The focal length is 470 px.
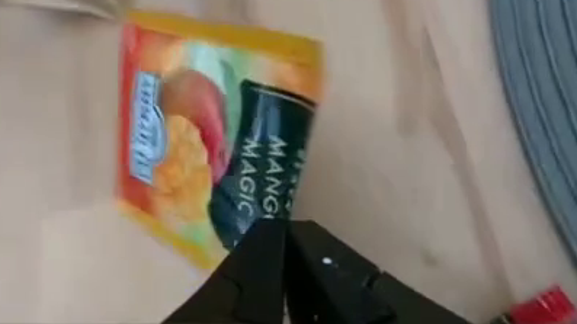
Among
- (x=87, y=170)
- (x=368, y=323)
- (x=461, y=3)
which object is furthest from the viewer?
(x=87, y=170)

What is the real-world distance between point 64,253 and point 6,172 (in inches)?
1.86

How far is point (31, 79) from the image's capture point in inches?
7.11

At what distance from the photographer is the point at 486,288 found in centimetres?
11.2

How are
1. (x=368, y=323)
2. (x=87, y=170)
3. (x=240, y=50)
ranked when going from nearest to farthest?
(x=368, y=323) < (x=240, y=50) < (x=87, y=170)

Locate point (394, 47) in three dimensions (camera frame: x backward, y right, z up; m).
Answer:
(-0.134, 0.029, 0.032)

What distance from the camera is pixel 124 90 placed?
132 mm

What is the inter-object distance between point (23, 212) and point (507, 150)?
0.157 m

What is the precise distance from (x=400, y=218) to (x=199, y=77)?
0.061 meters

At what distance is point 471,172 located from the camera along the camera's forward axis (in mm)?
119

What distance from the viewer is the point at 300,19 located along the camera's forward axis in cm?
14.7

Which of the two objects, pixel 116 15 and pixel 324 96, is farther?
pixel 116 15

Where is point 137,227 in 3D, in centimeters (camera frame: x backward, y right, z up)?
(-14.5, -4.8, -2.1)

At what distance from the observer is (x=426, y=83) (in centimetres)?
12.9

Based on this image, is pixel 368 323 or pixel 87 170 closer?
pixel 368 323

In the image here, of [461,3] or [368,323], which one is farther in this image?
[461,3]

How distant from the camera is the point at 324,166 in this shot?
0.431ft

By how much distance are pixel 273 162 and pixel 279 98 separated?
0.014 m

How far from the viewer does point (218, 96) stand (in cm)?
11.1

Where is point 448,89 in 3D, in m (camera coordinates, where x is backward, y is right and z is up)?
(-0.126, 0.041, 0.019)

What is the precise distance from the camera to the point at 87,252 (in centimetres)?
14.9

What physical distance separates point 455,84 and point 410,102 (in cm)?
1.2

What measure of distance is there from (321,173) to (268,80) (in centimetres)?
3.7
